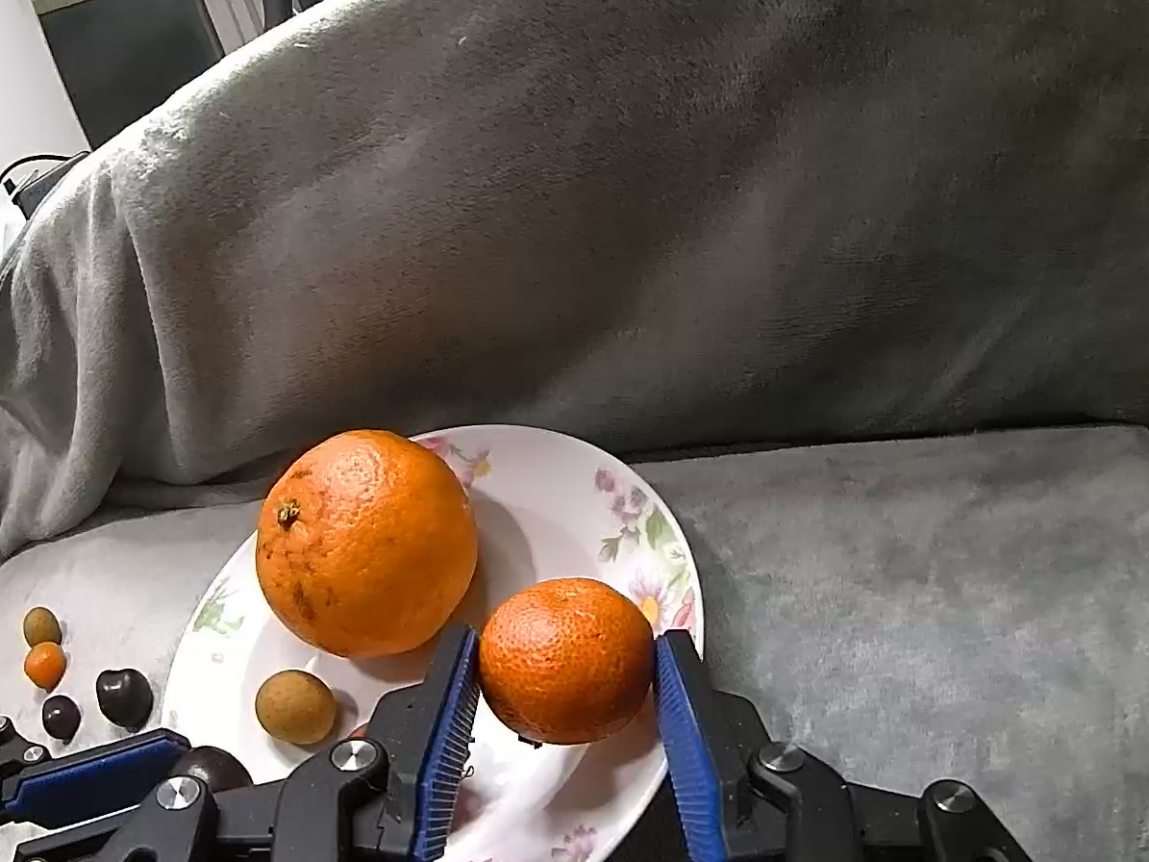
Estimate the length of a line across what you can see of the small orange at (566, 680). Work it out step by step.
Physical size ≈ 3.4 cm
Endpoints: (566, 578), (566, 744)
Size in the image = 744 - 578 = 166 px
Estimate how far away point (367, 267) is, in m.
0.183
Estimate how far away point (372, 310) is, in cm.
19.5
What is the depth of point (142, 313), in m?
0.207
